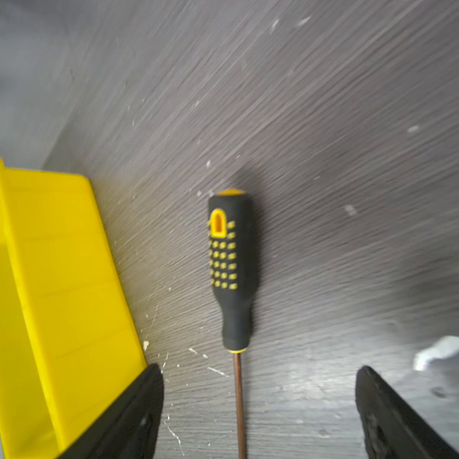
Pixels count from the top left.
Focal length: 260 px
Which vertical direction in the image is the dotted handle at pixel column 231, row 258 from the thin shaft at pixel column 240, row 406? Answer up or down.
Answer: up
Which lateral side of the fingertips, as seen in the photo, is the screwdriver at pixel column 236, row 323 on?
Answer: left
Would the fingertips overshoot the level of the screwdriver at pixel column 236, row 323 were the gripper moved 2.8 centimeters forward along its axis?
Answer: No.
In the image, is the screwdriver at pixel column 236, row 323 up or down from the thin shaft at pixel column 240, row 406?
Answer: up
Tell me: right or left, which direction moves the gripper away from the thin shaft at pixel column 240, row 406?
Answer: right
Looking at this image, if the gripper moves 2.8 centimeters forward, will the fingertips stop short of the dotted handle at pixel column 231, row 258?
Answer: Yes.
